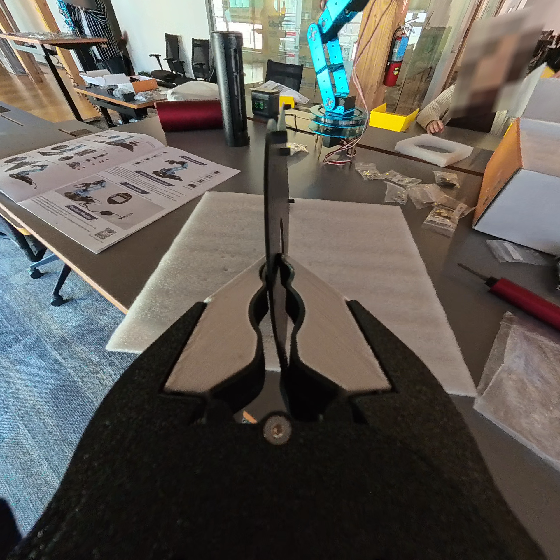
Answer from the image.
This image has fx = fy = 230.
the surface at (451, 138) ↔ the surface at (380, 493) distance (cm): 189
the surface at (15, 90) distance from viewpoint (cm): 483
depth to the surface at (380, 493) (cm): 4
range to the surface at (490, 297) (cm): 25
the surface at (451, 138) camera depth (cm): 139
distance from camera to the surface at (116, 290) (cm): 25
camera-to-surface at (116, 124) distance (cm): 328
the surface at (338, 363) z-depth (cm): 7
